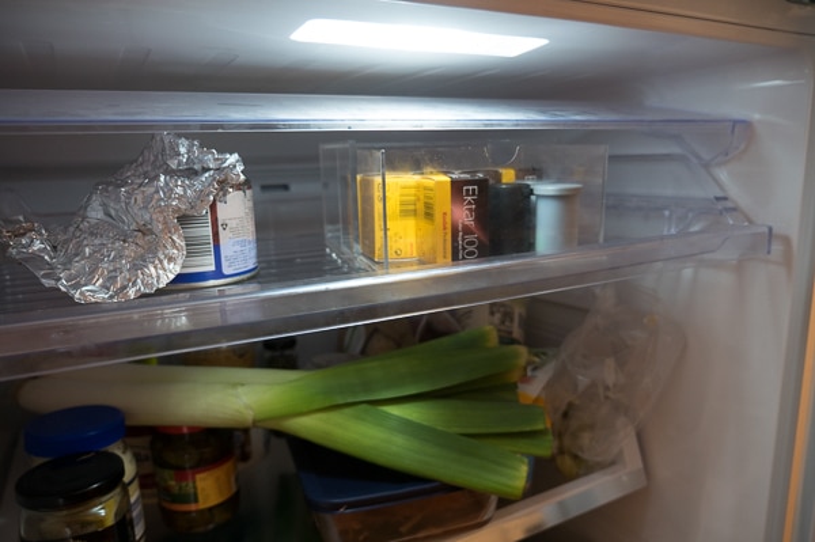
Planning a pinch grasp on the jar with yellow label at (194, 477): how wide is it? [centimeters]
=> approx. 6 centimeters
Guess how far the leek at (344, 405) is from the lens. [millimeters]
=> approx. 512 millimeters
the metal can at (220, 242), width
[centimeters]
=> approx. 7 centimeters
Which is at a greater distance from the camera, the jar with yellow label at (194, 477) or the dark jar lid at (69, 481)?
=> the jar with yellow label
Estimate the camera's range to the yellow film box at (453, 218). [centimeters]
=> approx. 50 centimeters
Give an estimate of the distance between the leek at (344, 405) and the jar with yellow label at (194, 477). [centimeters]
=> approx. 12 centimeters
